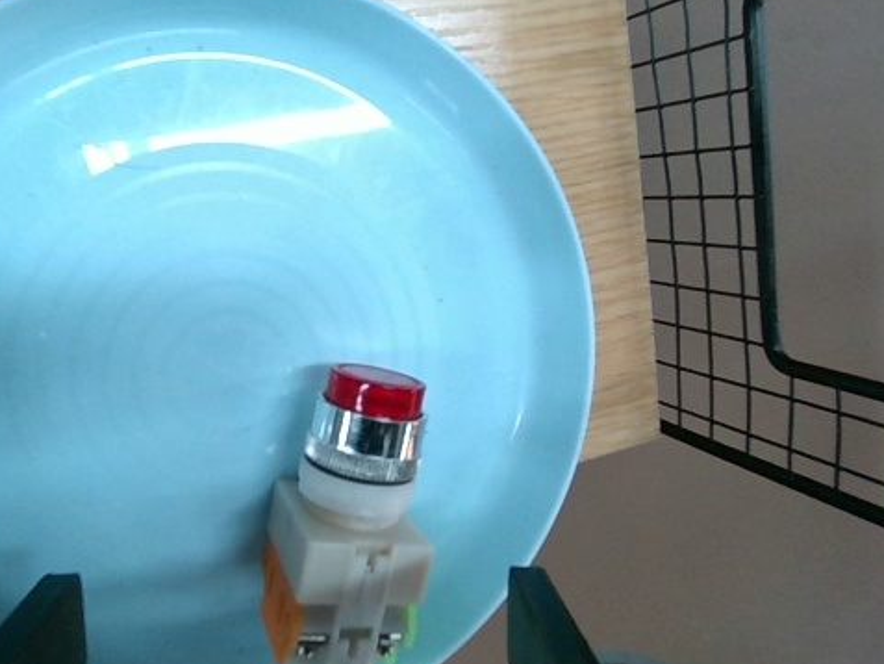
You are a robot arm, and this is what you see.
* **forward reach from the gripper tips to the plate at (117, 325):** 1.1cm
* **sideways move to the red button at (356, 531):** Right: 1.3cm
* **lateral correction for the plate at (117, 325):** Left
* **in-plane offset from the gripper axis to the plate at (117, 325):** Left: 4.3cm; up: 5.9cm
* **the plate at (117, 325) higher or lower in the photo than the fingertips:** Higher
